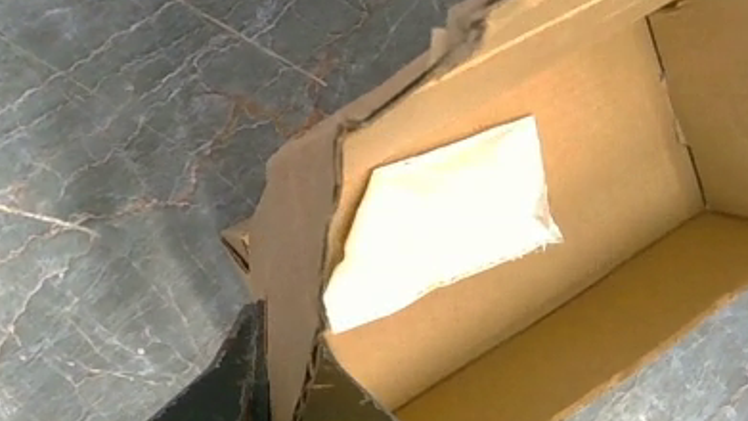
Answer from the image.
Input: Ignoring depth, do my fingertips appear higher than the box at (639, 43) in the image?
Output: No.
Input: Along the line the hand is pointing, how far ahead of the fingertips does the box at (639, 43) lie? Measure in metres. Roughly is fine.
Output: Roughly 0.15 metres ahead of the tips.
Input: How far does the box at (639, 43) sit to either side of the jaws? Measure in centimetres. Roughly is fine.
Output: Approximately 13 centimetres right.
